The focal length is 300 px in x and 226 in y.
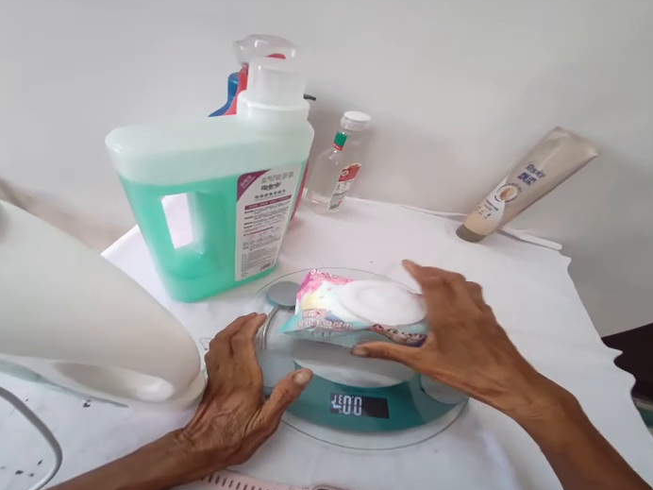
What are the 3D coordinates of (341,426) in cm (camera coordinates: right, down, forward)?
(1.6, 23.6, 27.3)

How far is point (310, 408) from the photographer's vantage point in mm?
274

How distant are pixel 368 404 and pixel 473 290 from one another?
0.183 m

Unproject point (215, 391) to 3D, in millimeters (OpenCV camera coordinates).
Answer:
(-95, 168, 232)

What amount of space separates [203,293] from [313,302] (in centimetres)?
15.5

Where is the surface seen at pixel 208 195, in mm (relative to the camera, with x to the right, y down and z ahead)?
(-102, -55, 261)

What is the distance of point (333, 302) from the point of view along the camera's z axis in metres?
0.288

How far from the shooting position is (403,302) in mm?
297

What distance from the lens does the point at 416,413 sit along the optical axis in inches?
11.75

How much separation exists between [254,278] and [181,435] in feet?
0.776

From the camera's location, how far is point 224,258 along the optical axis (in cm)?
32.5

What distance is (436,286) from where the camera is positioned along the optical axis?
0.927ft

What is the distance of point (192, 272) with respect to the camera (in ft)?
1.038

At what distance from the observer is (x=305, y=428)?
0.862 feet

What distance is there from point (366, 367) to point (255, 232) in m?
0.244

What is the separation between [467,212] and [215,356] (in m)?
0.570

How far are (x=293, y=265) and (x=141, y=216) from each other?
0.847 ft

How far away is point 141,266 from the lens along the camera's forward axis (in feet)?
1.230
